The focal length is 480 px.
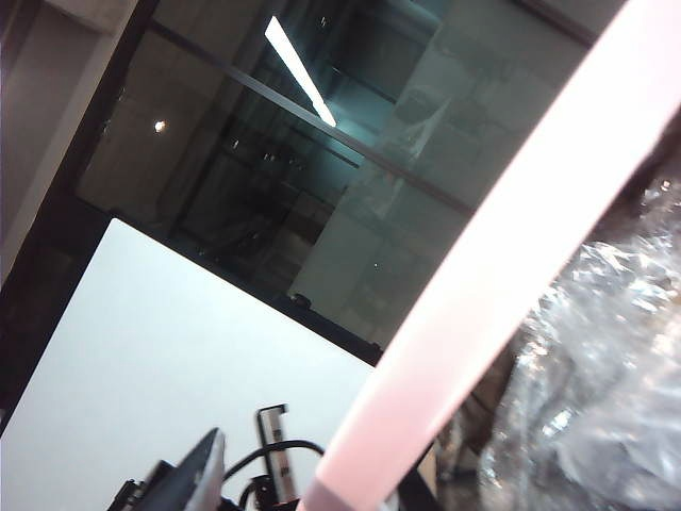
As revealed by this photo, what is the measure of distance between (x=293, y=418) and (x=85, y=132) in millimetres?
2282

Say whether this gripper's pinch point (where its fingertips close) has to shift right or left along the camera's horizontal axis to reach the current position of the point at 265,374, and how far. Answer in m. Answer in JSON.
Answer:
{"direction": "left", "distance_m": 0.168}

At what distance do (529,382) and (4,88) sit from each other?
2.790m

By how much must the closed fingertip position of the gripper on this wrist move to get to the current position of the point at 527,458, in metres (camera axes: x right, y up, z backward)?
(0.071, -0.033, -0.071)

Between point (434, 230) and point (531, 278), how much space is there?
9.000 ft

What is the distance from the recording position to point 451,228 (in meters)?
2.773

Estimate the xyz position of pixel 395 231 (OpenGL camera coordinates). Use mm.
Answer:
(279, 129, -2776)

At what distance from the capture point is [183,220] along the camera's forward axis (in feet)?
10.245

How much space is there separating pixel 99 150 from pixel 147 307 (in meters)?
2.166

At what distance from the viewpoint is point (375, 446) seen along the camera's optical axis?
8.7 cm

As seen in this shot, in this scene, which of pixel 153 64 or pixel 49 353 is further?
pixel 153 64

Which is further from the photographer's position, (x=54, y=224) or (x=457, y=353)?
(x=54, y=224)

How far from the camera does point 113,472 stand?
1.065 m

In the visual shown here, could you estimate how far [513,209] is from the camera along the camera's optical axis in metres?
0.077

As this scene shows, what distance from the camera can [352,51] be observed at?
279.4 cm

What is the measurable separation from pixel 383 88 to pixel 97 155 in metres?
1.709

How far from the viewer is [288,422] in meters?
1.055

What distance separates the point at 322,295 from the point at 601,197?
275.9cm

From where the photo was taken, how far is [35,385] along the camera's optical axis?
1.065 m

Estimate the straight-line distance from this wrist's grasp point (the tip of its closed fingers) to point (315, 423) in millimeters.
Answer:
1018

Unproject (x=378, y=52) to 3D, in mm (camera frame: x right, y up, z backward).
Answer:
(181, 1151, -2778)

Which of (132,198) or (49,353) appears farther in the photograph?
(132,198)

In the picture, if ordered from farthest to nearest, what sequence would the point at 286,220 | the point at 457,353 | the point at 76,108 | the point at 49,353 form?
the point at 286,220 > the point at 76,108 > the point at 49,353 > the point at 457,353

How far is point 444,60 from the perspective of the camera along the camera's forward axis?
2.669 meters

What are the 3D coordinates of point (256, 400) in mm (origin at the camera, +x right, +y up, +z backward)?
(-195, -319, -1055)

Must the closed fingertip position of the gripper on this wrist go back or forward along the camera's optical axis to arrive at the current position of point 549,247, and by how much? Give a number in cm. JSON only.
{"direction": "back", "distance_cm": 2.2}

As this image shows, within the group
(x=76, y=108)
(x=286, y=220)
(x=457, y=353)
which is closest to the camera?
(x=457, y=353)
